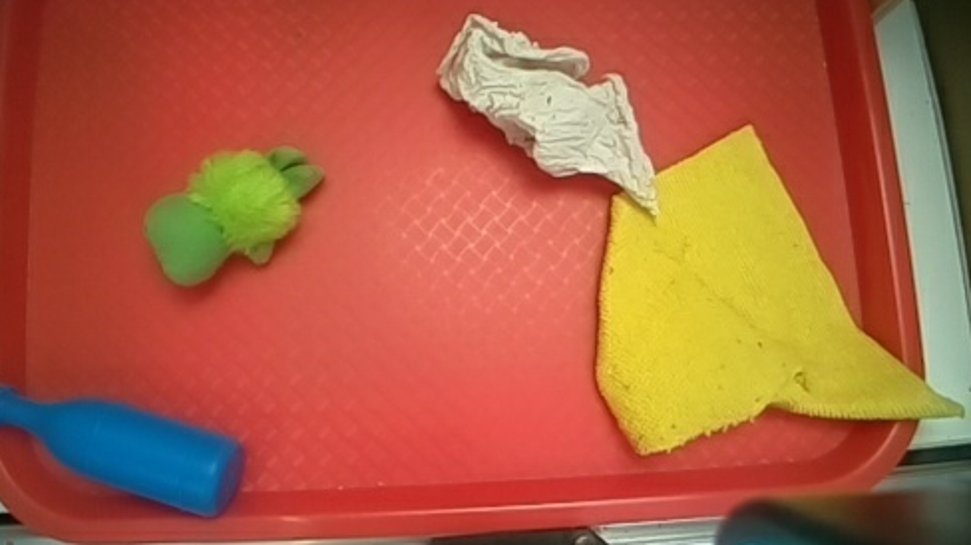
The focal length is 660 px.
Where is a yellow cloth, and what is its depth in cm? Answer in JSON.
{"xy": [729, 301], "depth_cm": 31.9}
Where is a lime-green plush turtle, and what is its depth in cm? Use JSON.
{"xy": [223, 211], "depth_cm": 30.2}
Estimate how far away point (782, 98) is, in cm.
33.3
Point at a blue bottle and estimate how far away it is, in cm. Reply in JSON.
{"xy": [118, 448], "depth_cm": 28.6}
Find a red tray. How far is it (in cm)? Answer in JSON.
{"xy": [440, 424], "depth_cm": 31.9}
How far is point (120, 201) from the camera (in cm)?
32.8
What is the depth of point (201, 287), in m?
0.324
